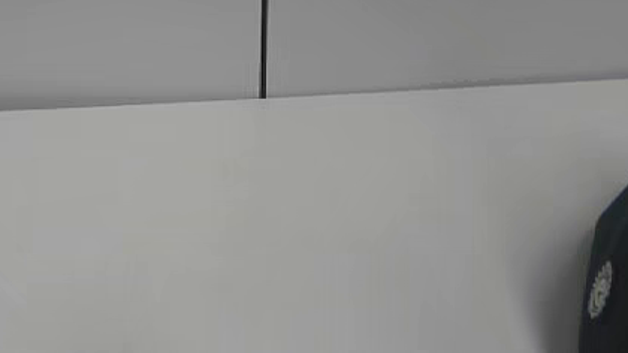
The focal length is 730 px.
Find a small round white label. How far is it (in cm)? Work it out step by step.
Pixel: (601, 286)
Edge pixels: (591, 317), (610, 262)
Size in the image = √((610 − 591)² + (317 − 262)²) = 58 px
Physical size ≈ 3.5 cm
Distance = focal length × physical size / size in the image = 730 × 3.5 / 58 = 44.1 cm
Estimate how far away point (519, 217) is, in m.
0.544
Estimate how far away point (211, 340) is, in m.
0.464
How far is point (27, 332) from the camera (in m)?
0.473
